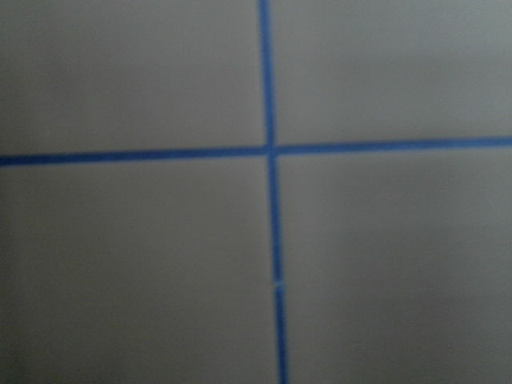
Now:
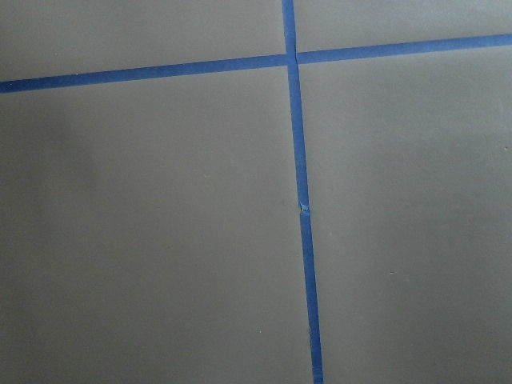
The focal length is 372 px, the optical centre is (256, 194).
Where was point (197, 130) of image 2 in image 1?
[179, 210]
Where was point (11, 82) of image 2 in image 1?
[6, 159]
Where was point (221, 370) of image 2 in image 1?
out of view
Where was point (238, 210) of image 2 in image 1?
[215, 282]
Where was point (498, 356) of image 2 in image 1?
out of view
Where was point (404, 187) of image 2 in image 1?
[368, 270]
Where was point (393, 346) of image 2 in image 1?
out of view
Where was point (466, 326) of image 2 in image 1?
out of view
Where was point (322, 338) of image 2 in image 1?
out of view
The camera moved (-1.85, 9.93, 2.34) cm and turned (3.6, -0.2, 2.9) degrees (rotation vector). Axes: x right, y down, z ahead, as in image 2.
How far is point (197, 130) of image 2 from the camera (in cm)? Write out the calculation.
Same point in image 1: (179, 210)
Lens distortion: small
With the camera's turn undone = (179, 210) rotated by (-3.6, 0.2, -2.9) degrees = (181, 237)
Parallax in y = 237 - 130 = 107 px
Pixels from centre = 237 - 194 = 43 px
Depth = (focal length × move down - pixels from centre × move ahead) / parallax = (372 × 9.93 - 43 × 2.34) / 107 = (3693.96 - 100.62) / 107 = 3593.34 / 107 = 33.6 cm
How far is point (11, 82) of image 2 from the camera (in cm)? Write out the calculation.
Same point in image 1: (6, 159)
Lens distortion: small
With the camera's turn undone = (6, 159) rotated by (-3.6, 0.2, -2.9) degrees = (8, 195)
Parallax in y = 195 - 82 = 113 px
Pixels from centre = 195 - 194 = 1 px
Depth = (focal length × move down - pixels from centre × move ahead) / parallax = (372 × 9.93 - 1 × 2.34) / 113 = (3693.96 - 2.34) / 113 = 3691.62 / 113 = 32.7 cm
